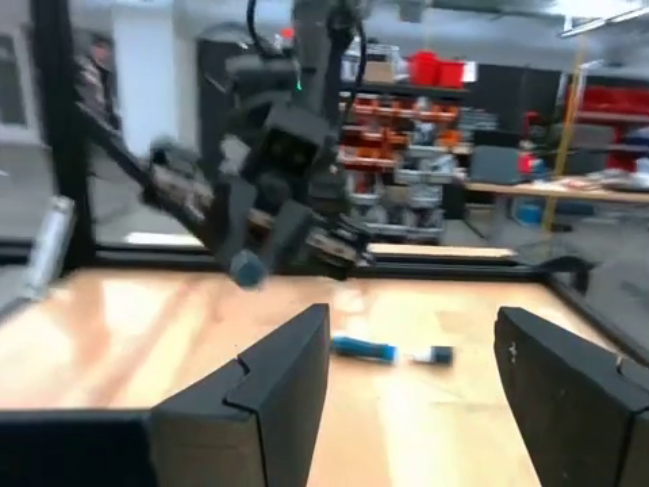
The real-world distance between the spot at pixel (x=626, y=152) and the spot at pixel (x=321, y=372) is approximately 4.30 metres.
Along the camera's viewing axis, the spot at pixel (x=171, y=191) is 0.36 metres out.
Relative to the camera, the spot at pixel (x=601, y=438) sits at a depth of 0.06 metres.
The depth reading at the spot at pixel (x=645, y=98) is 4.21 metres.
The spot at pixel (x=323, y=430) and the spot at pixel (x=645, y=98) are 5.36 metres apart.
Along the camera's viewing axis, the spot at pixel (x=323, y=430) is 0.37 metres out.
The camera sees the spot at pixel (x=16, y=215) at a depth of 3.49 metres.
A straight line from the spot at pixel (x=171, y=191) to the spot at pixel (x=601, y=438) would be 0.34 metres long.
